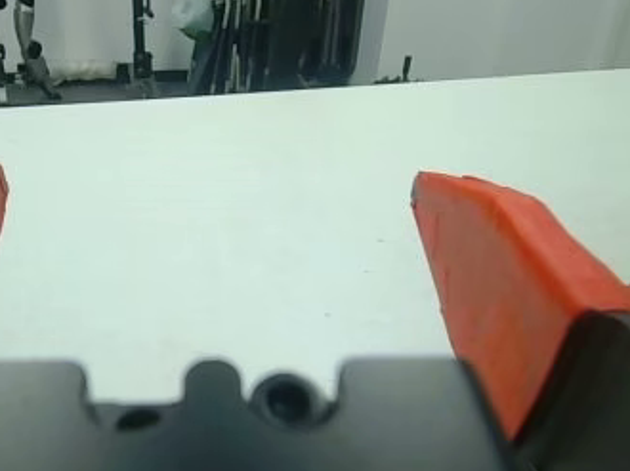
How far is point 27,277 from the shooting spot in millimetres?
309

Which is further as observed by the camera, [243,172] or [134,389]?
[243,172]

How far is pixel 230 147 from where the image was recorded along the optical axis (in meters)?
0.537

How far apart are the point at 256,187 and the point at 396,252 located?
13.1 centimetres

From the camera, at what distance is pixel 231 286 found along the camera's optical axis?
329mm

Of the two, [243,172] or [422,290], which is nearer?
[422,290]

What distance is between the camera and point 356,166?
0.527 m

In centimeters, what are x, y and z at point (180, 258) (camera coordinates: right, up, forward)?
(-8.3, -1.4, 34.9)

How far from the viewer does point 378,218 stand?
437mm

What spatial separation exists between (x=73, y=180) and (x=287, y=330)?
242mm

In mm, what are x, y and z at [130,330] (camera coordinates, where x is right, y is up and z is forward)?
(-93, -49, 281)

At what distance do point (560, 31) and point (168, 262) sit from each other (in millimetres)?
3185

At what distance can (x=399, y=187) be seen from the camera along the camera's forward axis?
49.7 cm

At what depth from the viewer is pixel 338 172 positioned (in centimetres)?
51.1

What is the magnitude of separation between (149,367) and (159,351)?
0.037 feet

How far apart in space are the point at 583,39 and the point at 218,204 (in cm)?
317.9

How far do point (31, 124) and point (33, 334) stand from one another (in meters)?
0.346

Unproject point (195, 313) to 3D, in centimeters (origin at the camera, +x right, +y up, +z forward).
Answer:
(-6.3, -4.2, 30.1)

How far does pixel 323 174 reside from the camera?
50.3cm

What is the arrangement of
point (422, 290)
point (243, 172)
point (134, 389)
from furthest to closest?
point (243, 172) > point (422, 290) > point (134, 389)

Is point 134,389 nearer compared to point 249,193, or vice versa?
point 134,389

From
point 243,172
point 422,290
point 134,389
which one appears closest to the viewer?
point 134,389

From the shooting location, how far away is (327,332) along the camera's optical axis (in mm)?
303
